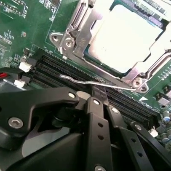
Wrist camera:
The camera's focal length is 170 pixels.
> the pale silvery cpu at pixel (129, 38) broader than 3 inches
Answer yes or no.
No
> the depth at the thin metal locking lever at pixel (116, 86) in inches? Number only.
6
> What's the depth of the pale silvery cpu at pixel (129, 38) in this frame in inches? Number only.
5
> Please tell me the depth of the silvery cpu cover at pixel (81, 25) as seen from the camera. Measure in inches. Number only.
5
